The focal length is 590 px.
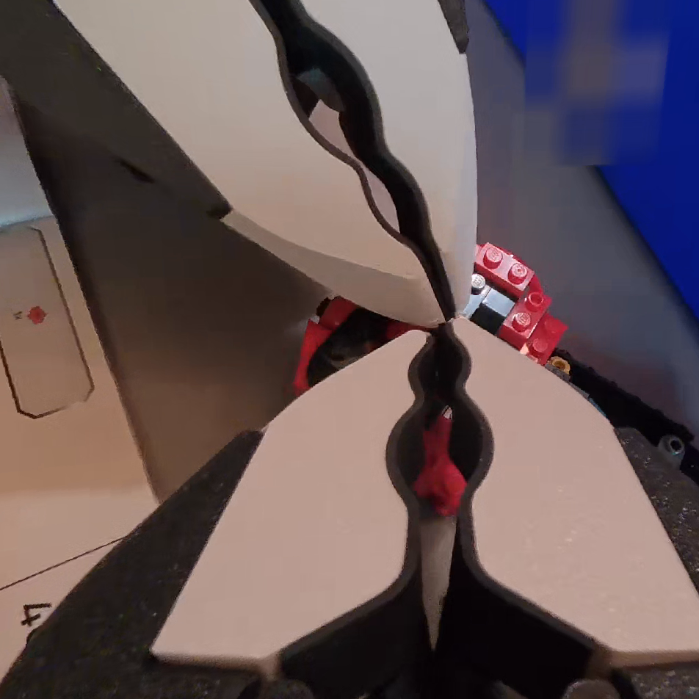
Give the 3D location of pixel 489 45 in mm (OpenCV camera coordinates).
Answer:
(56, -120, 234)

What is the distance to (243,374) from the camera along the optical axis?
167 millimetres

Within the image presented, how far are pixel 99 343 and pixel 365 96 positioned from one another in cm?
9.5

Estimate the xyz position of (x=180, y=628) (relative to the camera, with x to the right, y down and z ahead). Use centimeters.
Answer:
(-1.8, 3.1, 6.9)

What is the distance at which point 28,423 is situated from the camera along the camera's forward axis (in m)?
0.157

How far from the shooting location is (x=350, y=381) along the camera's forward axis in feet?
0.353

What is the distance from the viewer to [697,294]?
0.571 feet

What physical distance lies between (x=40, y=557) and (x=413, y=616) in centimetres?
10.4

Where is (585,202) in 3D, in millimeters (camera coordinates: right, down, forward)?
(85, -53, 205)

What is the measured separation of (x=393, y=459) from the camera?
90 mm

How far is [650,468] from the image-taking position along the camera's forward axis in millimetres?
81

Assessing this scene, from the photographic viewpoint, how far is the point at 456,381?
0.378 ft

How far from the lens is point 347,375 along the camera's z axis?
0.361 feet

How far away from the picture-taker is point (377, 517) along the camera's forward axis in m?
0.079
